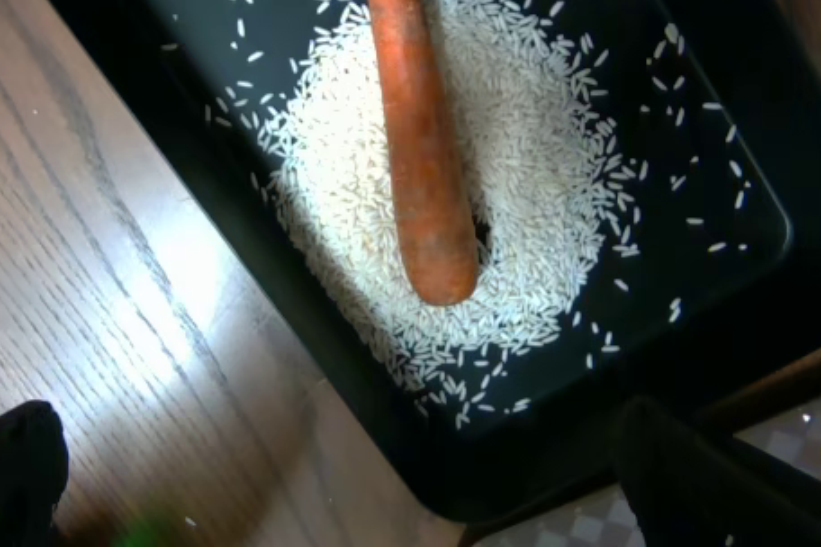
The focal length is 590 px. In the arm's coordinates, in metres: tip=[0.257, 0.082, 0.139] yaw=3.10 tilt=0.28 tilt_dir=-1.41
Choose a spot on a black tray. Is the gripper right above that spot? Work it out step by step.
Black tray: pixel (820, 229)
Going straight down, the gripper lands at: (351, 241)
Gap right in the picture ≈ 0.174 m
Gap up in the picture ≈ 0.012 m
Picture right, in the arm's axes = (cos(yaw), sin(yaw)) = (cos(3.10), sin(3.10)) = (-0.999, 0.042)
Picture up, in the arm's axes = (-sin(yaw), cos(yaw)) = (-0.042, -0.999)
Move = gap right × picture right + gap up × picture up = 0.174 × (-0.999, 0.042) + 0.012 × (-0.042, -0.999) = (-0.174, -0.005) m
Target = tip + move = (0.257, 0.082) + (-0.174, -0.005) = (0.083, 0.077) m
Length of the move = √((-0.174)² + (-0.005)²) = 0.174 m
Lined up (within 0.02 m)? 0.174 ≥ 0.02, so no
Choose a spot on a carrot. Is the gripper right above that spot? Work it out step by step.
Carrot: pixel (431, 204)
Going straight down, the gripper lands at: (351, 241)
Gap right in the picture ≈ 0.029 m
Gap up in the picture ≈ 0.020 m
Picture right, in the arm's axes = (cos(yaw), sin(yaw)) = (cos(3.10), sin(3.10)) = (-0.999, 0.042)
Picture up, in the arm's axes = (-sin(yaw), cos(yaw)) = (-0.042, -0.999)
Move = gap right × picture right + gap up × picture up = 0.029 × (-0.999, 0.042) + 0.020 × (-0.042, -0.999) = (-0.030, -0.019) m
Target = tip + move = (0.257, 0.082) + (-0.030, -0.019) = (0.227, 0.063) m
Length of the move = √((-0.030)² + (-0.019)²) = 0.036 m
Lined up (within 0.02 m)? 0.036 ≥ 0.02, so no
